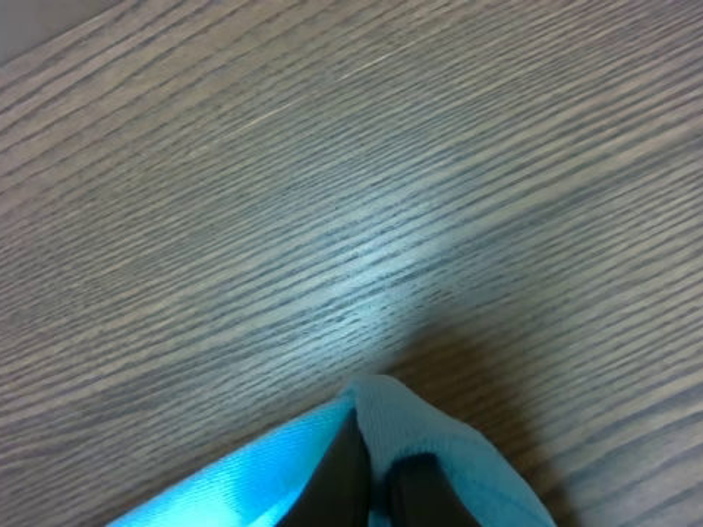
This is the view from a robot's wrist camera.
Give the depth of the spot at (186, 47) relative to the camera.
21.3 centimetres

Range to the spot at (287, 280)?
19.5 centimetres

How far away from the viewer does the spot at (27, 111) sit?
22.3 centimetres

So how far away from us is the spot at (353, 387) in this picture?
17.4 centimetres

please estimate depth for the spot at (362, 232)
19.2 centimetres

